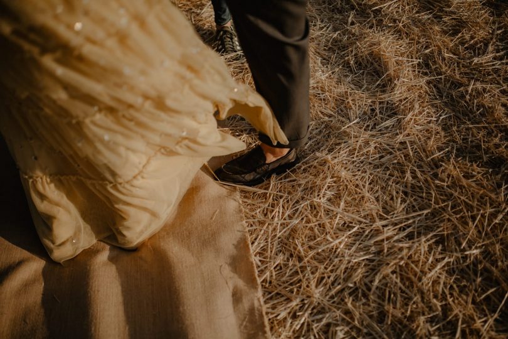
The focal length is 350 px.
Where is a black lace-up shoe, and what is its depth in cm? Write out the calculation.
Location: (254, 167)
Edge pixels: (216, 175), (298, 159)
Apparent size = sqrt((298 - 216)**2 + (175 - 159)**2) = 84 px
Actual size ~ 27.0 cm
Depth = focal length * actual size / apparent size = 350 * 27.0 / 84 = 112.5 cm
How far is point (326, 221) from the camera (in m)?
1.04
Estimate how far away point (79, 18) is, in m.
0.62
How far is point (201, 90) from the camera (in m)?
0.74
